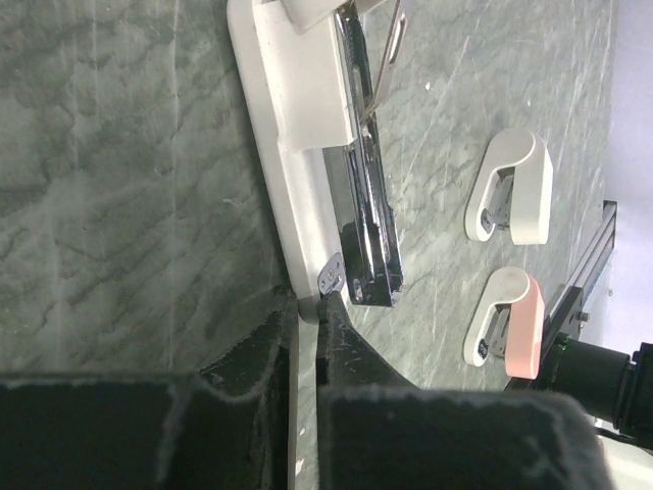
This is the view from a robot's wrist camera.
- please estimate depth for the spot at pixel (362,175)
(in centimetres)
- About 12.6 cm.
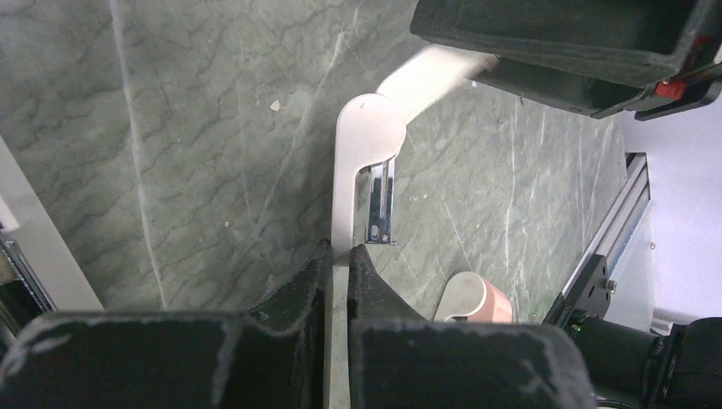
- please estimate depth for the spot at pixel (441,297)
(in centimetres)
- About 21.8 cm.
